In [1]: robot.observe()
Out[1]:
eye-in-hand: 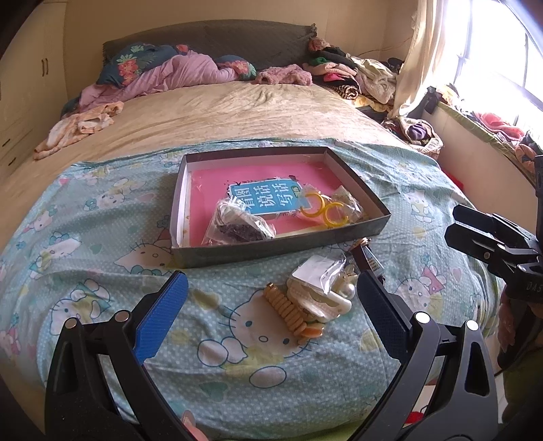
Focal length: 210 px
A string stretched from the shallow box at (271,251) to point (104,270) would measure 22.1 centimetres.
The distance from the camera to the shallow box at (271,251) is 24.4 centimetres.
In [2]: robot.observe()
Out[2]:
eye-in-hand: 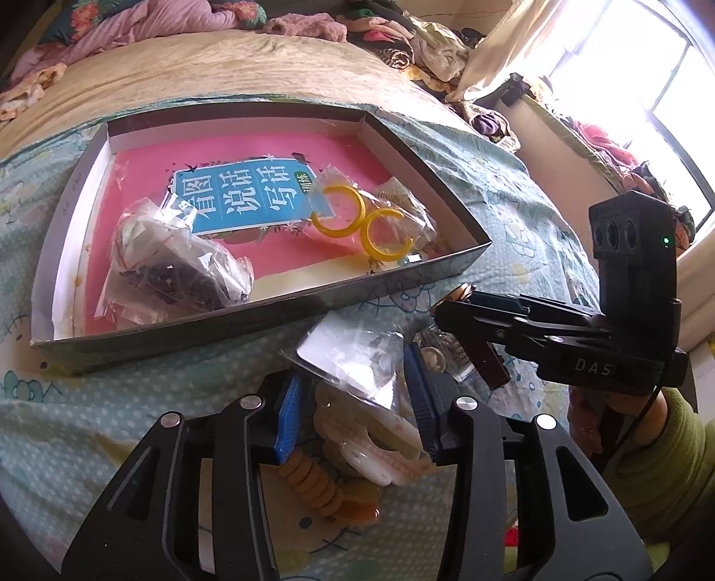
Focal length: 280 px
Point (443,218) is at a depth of 23.7 centimetres.
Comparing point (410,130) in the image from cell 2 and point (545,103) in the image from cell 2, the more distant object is point (545,103) in the image from cell 2.
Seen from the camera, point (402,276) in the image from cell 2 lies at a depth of 16.0 centimetres.
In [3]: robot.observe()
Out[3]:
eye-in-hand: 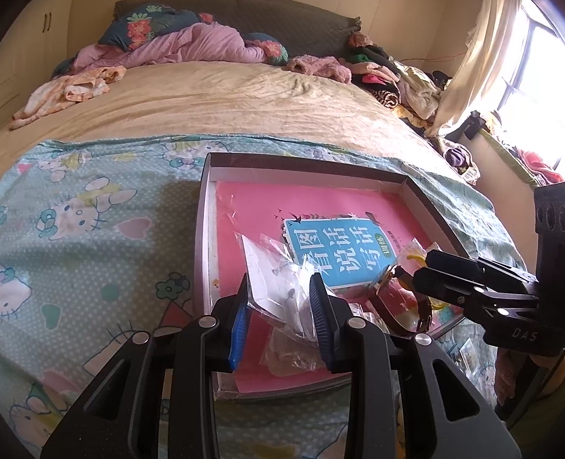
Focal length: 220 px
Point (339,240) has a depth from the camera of 22.5 centimetres.
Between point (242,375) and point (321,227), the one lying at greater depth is point (321,227).
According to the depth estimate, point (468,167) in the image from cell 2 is 40.0 centimetres from the camera.
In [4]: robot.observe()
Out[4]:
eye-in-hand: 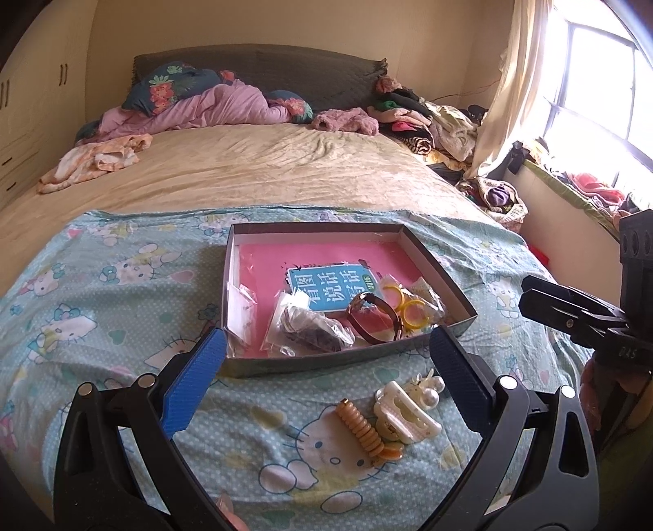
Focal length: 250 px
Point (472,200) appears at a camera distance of 143.1 centimetres.
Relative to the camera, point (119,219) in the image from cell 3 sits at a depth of 17.4 centimetres.
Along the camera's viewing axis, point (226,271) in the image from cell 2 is 11.5 centimetres out.
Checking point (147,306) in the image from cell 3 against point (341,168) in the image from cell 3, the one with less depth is point (147,306) in the image from cell 3.
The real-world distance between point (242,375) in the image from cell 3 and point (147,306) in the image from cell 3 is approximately 8.6 centimetres.
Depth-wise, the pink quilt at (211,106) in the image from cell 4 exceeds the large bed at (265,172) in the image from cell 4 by 46.9 centimetres.
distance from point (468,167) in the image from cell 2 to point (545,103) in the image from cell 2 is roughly 177.4 centimetres
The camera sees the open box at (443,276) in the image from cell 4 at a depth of 35.2 centimetres.
